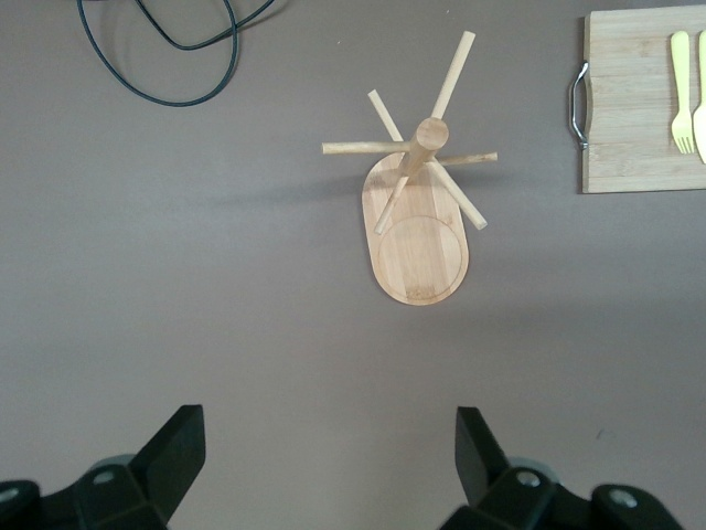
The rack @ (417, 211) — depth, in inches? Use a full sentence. The rack @ (417, 211) is at a depth of 23.9 inches.
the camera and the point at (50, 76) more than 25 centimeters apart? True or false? true
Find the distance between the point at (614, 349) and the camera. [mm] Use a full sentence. Looking through the camera, the point at (614, 349) is about 628 millimeters away.
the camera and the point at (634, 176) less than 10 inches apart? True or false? false
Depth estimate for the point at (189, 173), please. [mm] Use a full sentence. From the lens, the point at (189, 173) is about 622 millimeters away.
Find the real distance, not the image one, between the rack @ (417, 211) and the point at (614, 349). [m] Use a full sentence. In the real scene, the rack @ (417, 211) and the point at (614, 349) are separated by 0.358 meters, point to point.
